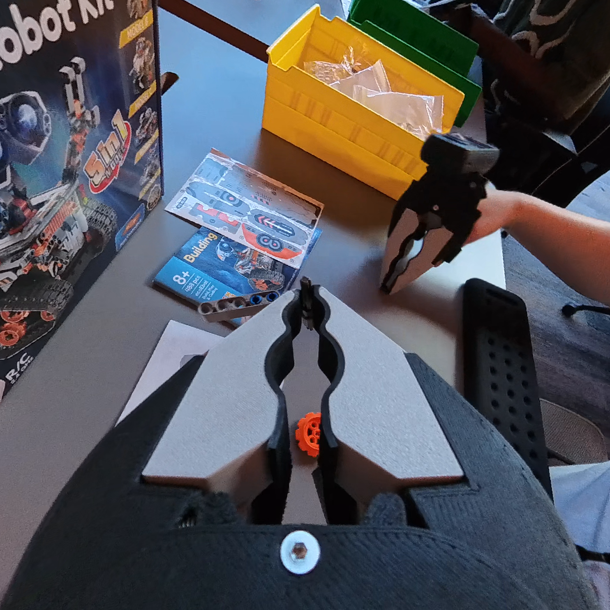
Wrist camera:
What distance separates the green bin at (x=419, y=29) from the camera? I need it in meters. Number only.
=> 0.742
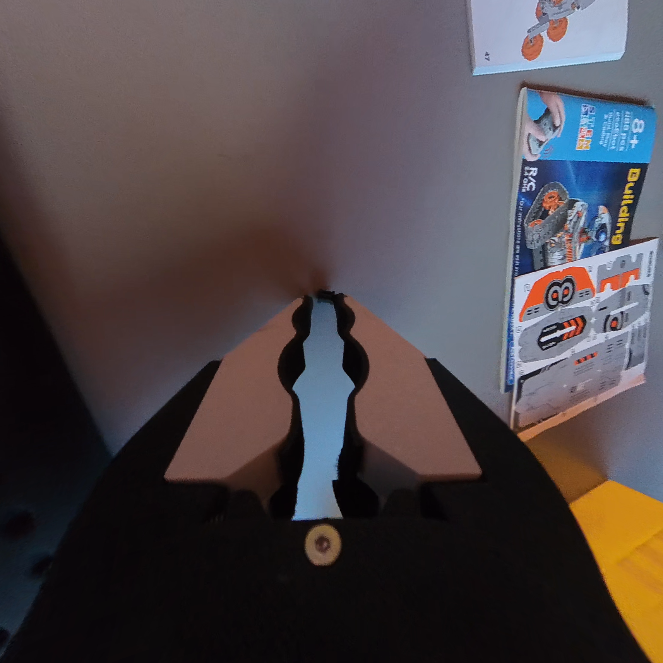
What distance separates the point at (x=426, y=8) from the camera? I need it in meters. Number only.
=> 0.146
